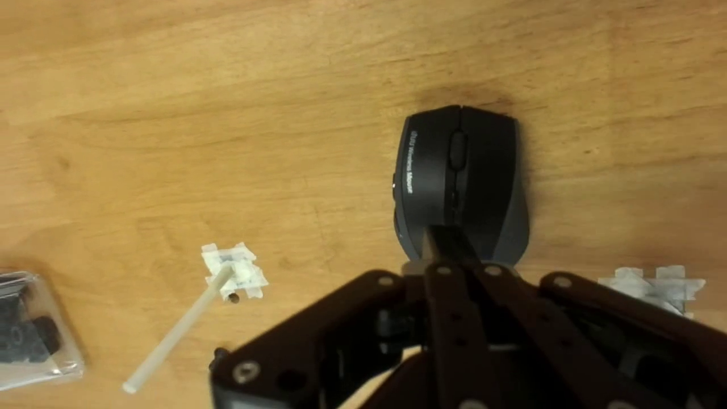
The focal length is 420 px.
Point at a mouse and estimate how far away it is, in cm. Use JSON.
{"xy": [458, 188], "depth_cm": 19.3}
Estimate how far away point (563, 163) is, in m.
0.21
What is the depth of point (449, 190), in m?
0.19
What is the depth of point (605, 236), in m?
0.22
